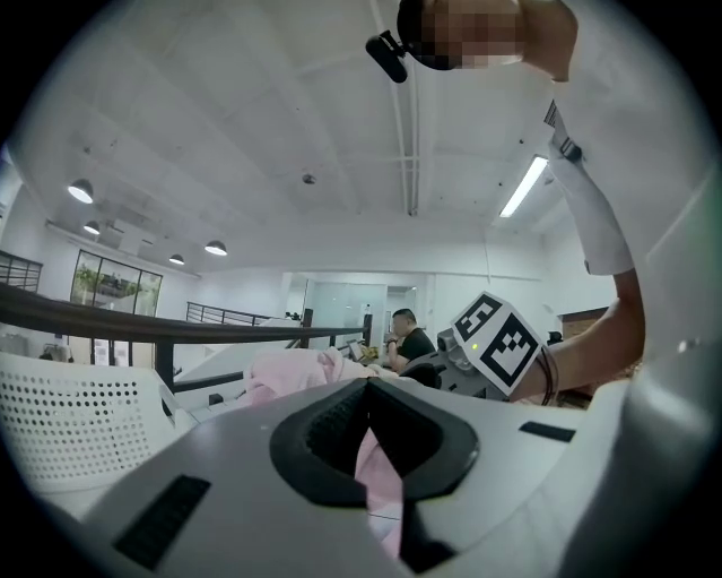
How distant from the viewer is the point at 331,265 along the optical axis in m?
3.50

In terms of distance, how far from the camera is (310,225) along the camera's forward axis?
3.79 metres

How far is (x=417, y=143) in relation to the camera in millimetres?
1725

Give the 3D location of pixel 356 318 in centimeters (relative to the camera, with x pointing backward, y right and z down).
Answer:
(-495.9, -13.3, 86.6)

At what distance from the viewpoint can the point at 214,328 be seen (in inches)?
20.65

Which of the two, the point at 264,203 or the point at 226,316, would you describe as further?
the point at 226,316

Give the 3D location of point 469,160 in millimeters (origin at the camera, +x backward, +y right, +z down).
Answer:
(-1849, 1539, -1846)

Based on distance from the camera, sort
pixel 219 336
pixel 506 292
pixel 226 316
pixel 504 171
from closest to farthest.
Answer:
1. pixel 219 336
2. pixel 504 171
3. pixel 506 292
4. pixel 226 316

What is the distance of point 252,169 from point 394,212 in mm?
2926

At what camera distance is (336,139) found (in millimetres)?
2033

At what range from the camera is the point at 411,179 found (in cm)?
245.2

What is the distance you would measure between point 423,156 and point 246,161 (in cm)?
293.0

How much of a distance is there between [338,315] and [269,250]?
263.9cm

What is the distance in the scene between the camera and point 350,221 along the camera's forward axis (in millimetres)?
3572

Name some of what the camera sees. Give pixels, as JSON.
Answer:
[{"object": "basket wall", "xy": [78, 422]}, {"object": "pink strip", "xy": [376, 480]}]

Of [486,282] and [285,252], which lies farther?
[285,252]

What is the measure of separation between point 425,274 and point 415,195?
4.788ft

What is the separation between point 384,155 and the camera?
2215 millimetres
